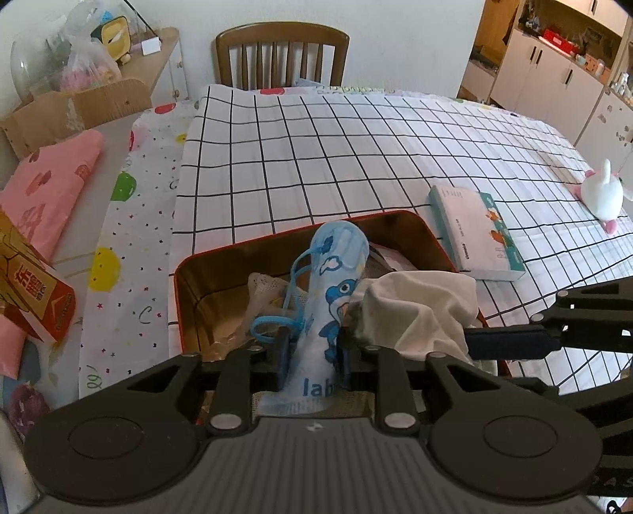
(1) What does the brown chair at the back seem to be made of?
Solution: Wood
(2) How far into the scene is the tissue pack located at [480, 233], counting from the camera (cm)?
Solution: 26.3
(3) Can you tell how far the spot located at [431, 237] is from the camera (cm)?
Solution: 20.5
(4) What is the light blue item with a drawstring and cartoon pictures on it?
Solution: It is a small drawstring pouch.
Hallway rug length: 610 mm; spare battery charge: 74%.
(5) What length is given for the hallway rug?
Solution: The hallway rug's length is given as 610 mm.
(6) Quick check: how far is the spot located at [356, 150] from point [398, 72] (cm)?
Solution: 104.3
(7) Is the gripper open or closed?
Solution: The gripper is open, with its two jaws spread apart.
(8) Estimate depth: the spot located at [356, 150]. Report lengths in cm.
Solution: 35.6
